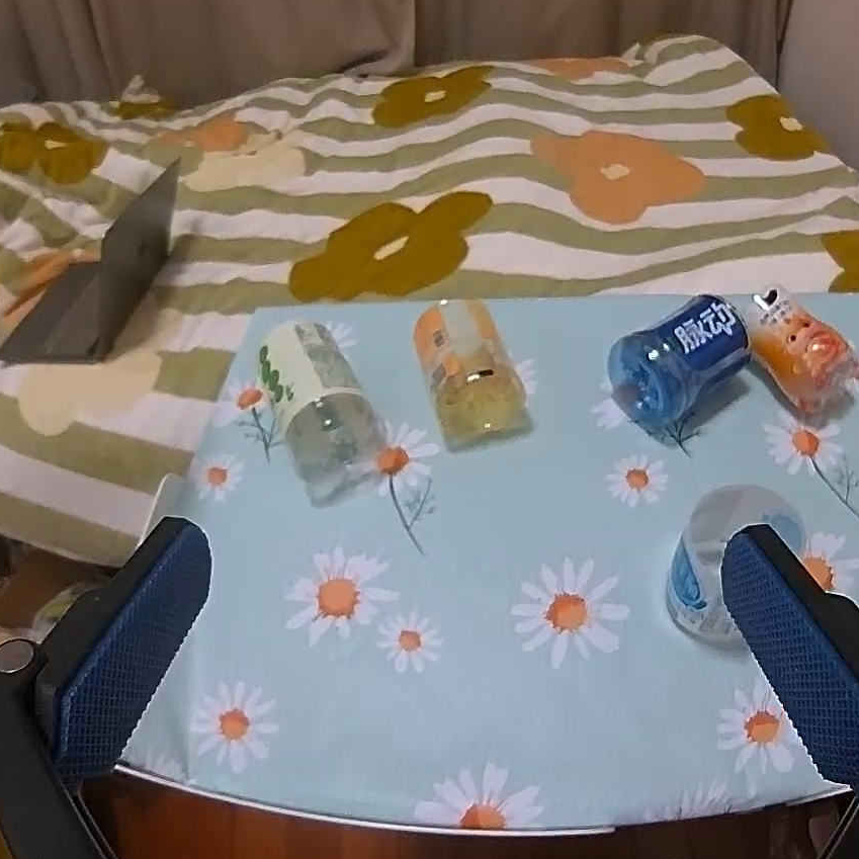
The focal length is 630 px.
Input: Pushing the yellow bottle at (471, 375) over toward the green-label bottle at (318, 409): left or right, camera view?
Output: Left.
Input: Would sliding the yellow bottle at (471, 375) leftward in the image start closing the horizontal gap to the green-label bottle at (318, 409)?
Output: Yes.
